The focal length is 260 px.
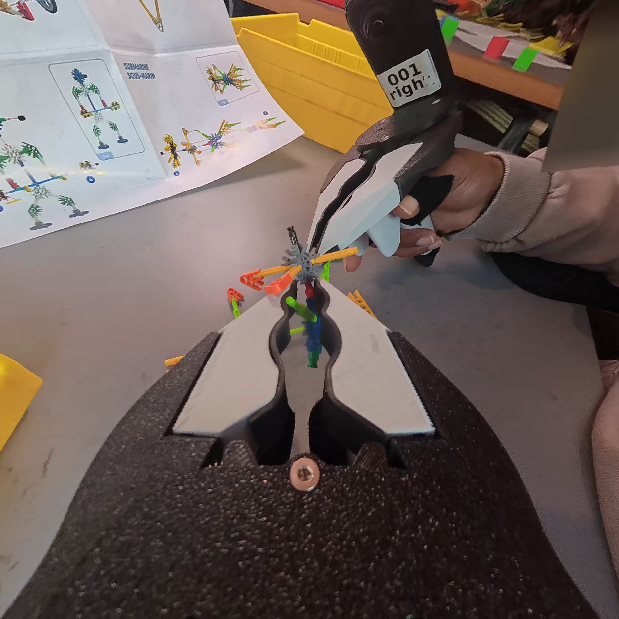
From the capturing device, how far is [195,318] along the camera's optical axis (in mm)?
212

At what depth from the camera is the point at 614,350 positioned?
0.952ft

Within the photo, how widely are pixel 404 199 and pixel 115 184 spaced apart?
29.8cm

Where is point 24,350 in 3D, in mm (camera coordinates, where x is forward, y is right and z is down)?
(177, -194, 28)

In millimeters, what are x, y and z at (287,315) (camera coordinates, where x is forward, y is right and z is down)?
(116, -10, 3)

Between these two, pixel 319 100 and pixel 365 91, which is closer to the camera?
pixel 365 91

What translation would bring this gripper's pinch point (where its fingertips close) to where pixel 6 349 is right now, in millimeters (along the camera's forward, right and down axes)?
(22, -204, 42)

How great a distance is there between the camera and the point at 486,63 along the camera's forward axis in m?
0.471

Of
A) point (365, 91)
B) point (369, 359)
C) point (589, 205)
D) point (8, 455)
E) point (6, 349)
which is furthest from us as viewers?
point (365, 91)

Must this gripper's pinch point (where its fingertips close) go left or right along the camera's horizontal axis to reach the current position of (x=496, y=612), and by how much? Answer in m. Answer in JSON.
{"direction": "right", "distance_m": 0.027}

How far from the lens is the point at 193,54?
31.0 cm

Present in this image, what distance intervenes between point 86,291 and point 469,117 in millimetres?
808

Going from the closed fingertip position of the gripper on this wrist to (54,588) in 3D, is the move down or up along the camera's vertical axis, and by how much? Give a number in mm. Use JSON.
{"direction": "down", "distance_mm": 59}

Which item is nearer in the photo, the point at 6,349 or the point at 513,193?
the point at 6,349

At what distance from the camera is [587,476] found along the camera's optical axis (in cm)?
19.0

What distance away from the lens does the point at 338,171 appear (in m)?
0.209

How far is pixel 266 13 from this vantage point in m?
0.593

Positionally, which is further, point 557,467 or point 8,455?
point 557,467

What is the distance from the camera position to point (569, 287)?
29.1cm

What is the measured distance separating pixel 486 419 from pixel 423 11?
0.278 meters

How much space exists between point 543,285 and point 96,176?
0.496 meters

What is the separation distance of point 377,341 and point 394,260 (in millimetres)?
221

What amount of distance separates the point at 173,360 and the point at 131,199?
20.0cm

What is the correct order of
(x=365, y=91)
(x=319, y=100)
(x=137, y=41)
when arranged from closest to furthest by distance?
(x=137, y=41)
(x=365, y=91)
(x=319, y=100)

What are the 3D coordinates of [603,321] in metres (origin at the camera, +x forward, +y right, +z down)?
(0.302, 0.342, 0.014)

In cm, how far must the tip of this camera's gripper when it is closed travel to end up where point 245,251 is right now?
13.5

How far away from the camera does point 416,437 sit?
2.50 inches
